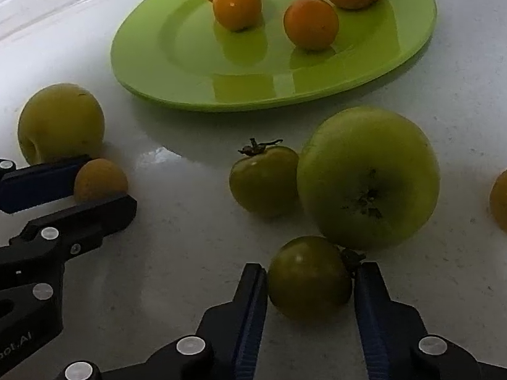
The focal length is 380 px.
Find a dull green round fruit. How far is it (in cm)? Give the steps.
Position in the image: (310, 282)
Endpoints: (290, 241), (322, 317)
Size in pixels = √((322 - 290)² + (317 - 241)²) = 82 px
True size ≈ 2.6 cm
Depth = focal length · true size / size in pixels = 380 · 2.6 / 82 = 12.0 cm
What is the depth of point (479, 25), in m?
0.238
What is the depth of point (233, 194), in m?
0.149
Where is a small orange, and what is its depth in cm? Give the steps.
Position in the image: (310, 20)
Endpoints: (283, 24), (338, 24)
Size in pixels = 338 - 283 = 55 px
True size ≈ 3.1 cm
Depth = focal length · true size / size in pixels = 380 · 3.1 / 55 = 21.4 cm
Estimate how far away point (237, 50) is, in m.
0.226
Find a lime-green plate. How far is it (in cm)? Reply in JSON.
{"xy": [173, 57], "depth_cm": 22.5}
